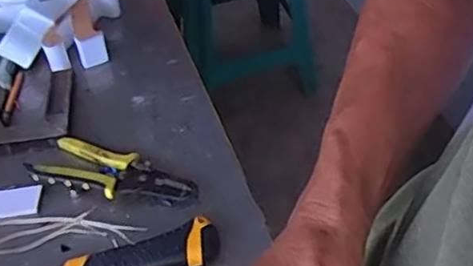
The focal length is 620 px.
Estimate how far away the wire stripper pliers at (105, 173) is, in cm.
61.0
